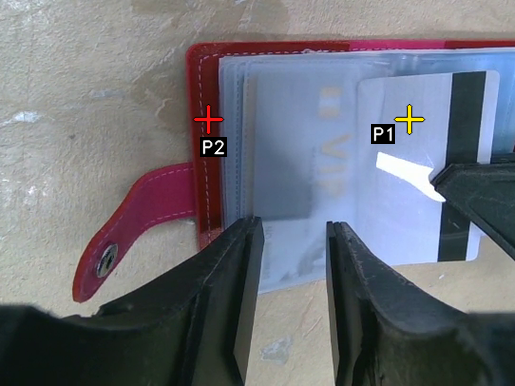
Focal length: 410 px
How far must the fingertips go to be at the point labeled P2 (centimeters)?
4.8 cm
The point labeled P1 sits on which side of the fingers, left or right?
Right
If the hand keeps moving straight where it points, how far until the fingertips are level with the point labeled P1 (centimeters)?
3.7 cm
